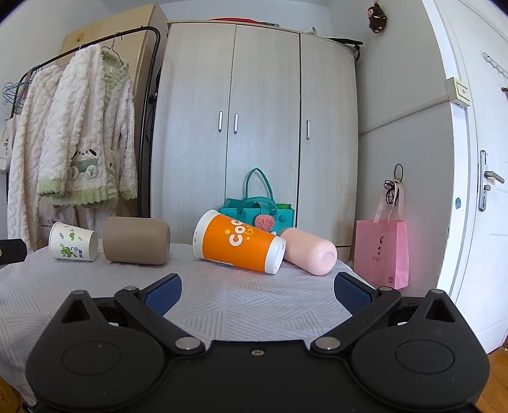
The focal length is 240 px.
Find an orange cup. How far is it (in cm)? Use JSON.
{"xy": [224, 240], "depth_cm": 36.6}
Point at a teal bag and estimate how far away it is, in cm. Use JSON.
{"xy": [244, 210], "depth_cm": 90.6}
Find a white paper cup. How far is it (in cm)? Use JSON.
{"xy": [69, 241], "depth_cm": 30.2}
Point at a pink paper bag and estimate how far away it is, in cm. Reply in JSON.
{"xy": [381, 251], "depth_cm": 87.1}
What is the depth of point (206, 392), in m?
0.041
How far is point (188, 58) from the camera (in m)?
0.941
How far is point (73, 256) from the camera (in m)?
0.309
